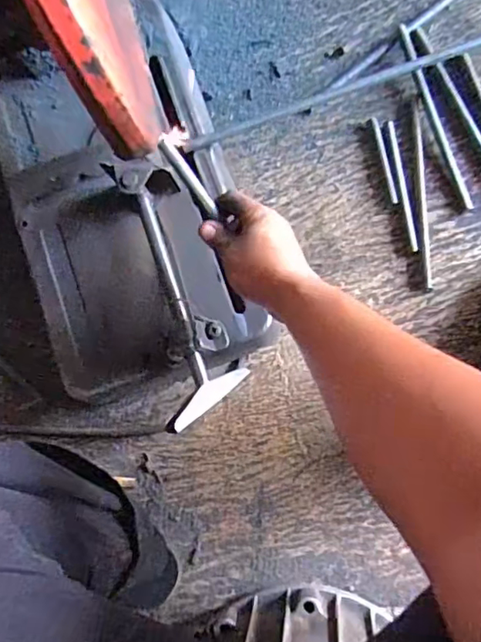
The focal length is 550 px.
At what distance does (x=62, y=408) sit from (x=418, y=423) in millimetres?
528

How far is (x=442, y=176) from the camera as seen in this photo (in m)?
0.662

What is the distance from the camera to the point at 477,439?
252 mm

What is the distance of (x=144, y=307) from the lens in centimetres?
62.2

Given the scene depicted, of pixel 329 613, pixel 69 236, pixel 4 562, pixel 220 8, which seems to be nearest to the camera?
pixel 4 562

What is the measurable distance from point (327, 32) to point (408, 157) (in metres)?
0.200

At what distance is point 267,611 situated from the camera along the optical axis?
60.1 centimetres

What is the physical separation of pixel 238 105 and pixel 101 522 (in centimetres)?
52.6

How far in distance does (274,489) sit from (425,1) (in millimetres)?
632

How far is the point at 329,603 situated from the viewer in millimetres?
598

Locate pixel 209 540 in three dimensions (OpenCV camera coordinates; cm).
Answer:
(-3.7, 26.3, 64.7)

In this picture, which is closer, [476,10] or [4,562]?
[4,562]

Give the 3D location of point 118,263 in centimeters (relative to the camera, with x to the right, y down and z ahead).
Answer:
(-14.2, -6.7, 63.7)

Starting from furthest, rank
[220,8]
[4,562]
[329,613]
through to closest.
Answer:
[220,8]
[329,613]
[4,562]

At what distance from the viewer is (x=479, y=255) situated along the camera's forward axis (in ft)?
2.138

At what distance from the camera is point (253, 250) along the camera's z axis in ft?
1.433

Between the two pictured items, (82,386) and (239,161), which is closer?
(82,386)

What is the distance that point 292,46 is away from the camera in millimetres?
714

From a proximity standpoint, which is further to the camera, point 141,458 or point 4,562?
point 141,458

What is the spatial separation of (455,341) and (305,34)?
435 mm

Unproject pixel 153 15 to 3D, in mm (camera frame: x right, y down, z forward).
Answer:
(-103, -363, 659)

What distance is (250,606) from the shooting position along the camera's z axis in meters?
0.609

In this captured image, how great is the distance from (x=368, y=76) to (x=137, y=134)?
471mm
